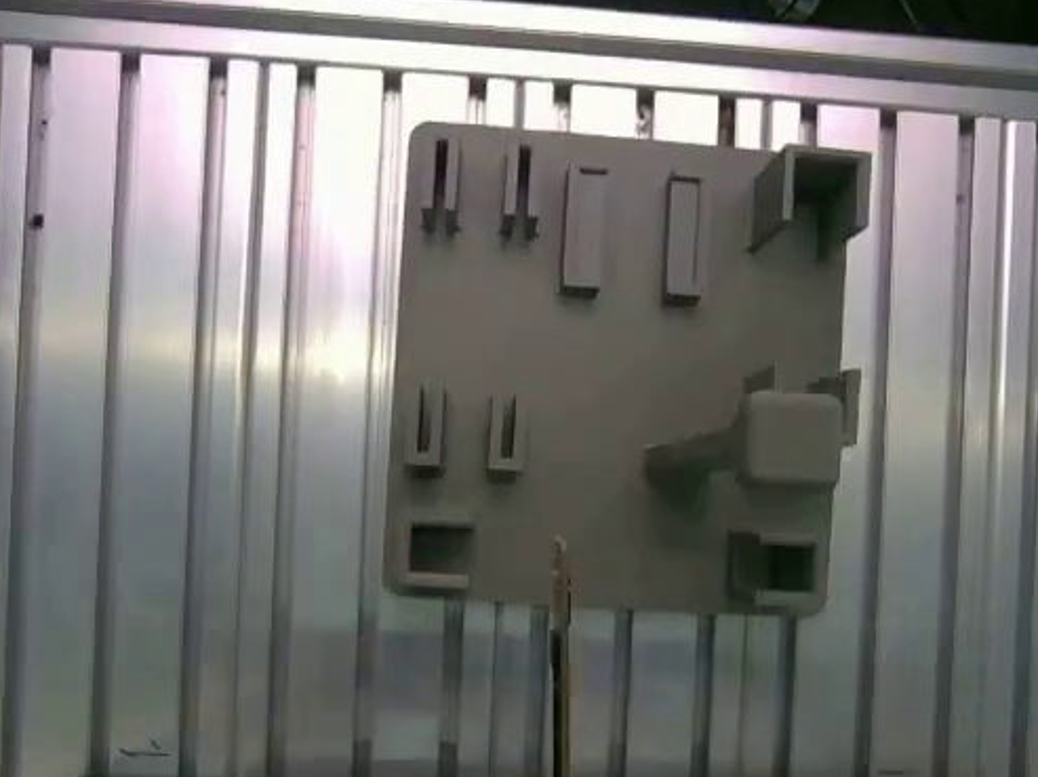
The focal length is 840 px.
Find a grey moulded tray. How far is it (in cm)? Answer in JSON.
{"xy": [626, 388], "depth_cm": 38.4}
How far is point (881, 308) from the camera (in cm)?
40.0
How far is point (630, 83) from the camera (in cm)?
39.3
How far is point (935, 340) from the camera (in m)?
0.40
